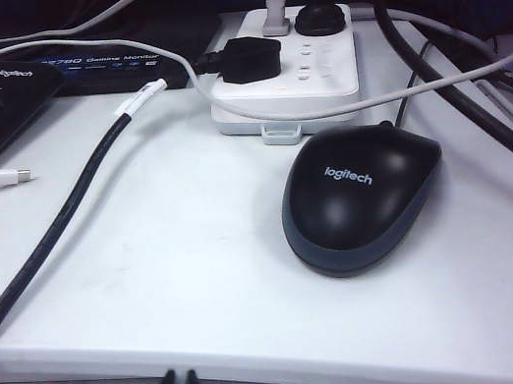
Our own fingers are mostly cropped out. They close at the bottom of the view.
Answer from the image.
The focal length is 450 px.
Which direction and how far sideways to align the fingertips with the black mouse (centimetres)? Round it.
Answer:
right 6
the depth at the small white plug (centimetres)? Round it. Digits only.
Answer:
26
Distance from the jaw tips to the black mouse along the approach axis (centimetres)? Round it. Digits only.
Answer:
10
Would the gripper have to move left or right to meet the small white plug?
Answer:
left
